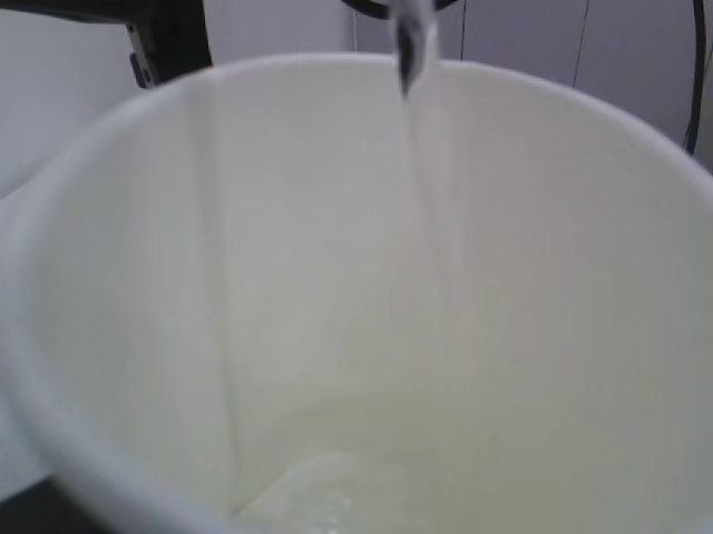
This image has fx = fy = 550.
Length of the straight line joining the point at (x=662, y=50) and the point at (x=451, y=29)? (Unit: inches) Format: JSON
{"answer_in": 20.8}
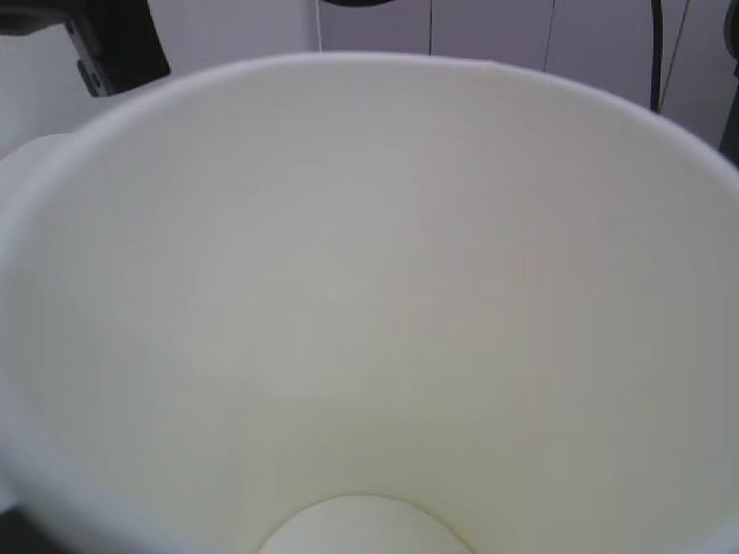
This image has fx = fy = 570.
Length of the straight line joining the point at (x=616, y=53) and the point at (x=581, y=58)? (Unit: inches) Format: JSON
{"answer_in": 2.6}
